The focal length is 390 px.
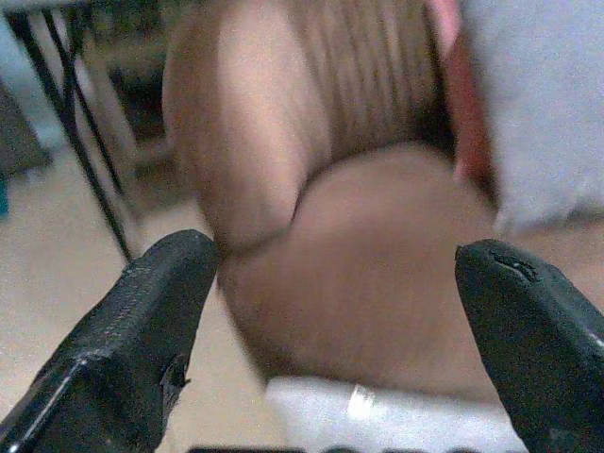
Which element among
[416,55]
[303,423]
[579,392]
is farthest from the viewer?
[416,55]

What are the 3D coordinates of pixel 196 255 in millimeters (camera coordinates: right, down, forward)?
(-25, 7, 91)

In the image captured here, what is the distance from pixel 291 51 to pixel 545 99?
38.9 cm

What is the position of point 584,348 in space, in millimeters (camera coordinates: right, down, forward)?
(46, 20, 63)

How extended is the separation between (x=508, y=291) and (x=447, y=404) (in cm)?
39.1

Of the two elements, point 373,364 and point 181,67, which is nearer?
point 373,364

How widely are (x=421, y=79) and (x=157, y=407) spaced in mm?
783

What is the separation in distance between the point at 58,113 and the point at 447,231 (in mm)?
757

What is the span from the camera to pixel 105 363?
0.192 feet

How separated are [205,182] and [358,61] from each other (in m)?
0.387

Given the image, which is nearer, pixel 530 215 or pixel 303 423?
pixel 303 423

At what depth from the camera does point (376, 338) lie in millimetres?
446

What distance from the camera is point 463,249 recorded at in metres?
0.101

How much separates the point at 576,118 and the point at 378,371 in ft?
1.259

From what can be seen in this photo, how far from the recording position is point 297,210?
0.660 meters

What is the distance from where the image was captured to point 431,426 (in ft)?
1.262

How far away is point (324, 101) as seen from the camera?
0.699m

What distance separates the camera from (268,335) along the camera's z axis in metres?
0.507

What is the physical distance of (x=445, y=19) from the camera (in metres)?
0.648

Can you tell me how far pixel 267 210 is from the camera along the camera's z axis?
55.3 cm

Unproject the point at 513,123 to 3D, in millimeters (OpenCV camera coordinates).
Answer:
(266, -132, 491)

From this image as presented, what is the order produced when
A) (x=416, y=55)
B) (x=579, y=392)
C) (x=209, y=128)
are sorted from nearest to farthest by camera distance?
(x=579, y=392), (x=209, y=128), (x=416, y=55)

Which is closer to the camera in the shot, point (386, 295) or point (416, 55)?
point (386, 295)
